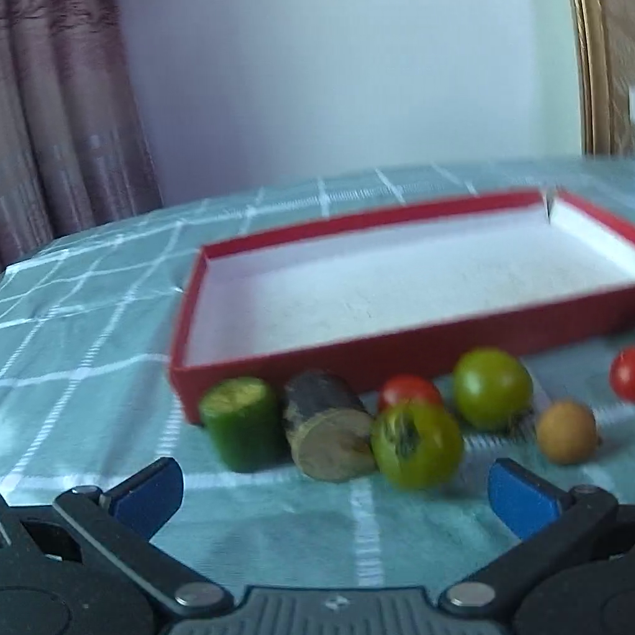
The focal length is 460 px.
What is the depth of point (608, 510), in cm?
8.0
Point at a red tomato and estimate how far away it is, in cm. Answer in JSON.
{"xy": [634, 378], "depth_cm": 18.3}
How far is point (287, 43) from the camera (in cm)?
102.9
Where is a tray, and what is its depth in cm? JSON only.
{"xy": [368, 296], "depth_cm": 31.3}
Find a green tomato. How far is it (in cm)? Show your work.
Position in the image: (492, 386)
Edge pixels: (493, 348), (493, 431)
Span in the image = 431 - 348 = 83 px
Actual span: about 3.5 cm
Distance from the camera = focal length * actual span / span in the image = 460 * 3.5 / 83 = 19.4 cm
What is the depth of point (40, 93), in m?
0.787
